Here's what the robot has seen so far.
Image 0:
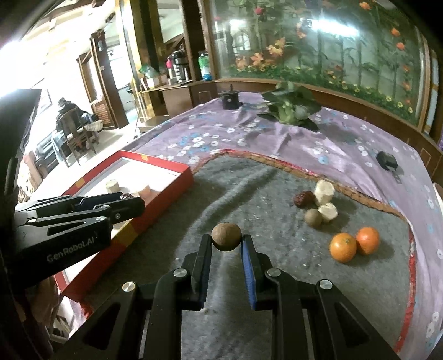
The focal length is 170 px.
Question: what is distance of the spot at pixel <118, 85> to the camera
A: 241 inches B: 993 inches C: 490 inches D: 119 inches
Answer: D

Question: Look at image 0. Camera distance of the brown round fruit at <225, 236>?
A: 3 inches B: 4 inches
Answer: B

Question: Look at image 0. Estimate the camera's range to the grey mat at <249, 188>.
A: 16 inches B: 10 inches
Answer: B

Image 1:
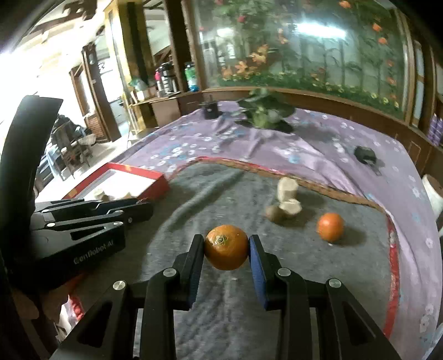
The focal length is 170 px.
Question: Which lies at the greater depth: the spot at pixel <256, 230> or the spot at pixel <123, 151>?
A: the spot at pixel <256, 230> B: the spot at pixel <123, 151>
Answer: B

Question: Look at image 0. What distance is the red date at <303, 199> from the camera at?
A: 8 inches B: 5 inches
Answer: A

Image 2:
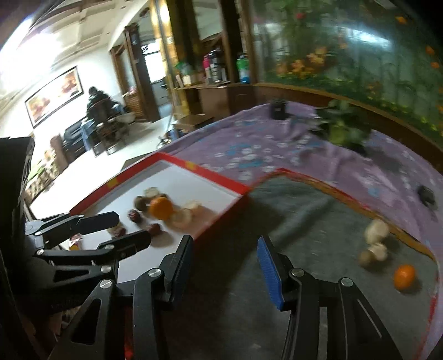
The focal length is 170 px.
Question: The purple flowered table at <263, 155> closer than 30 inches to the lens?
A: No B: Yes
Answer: B

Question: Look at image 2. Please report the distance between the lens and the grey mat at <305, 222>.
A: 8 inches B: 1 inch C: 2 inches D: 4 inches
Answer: A

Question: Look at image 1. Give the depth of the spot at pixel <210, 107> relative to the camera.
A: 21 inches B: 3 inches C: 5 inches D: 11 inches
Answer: A

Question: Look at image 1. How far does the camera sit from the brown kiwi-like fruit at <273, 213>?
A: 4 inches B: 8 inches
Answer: B

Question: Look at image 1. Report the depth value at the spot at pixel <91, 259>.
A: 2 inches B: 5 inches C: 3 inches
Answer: C

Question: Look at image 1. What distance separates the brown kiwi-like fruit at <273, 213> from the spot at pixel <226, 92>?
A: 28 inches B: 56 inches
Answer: B

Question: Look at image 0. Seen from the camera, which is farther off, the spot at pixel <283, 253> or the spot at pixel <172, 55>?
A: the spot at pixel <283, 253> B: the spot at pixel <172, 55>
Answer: B

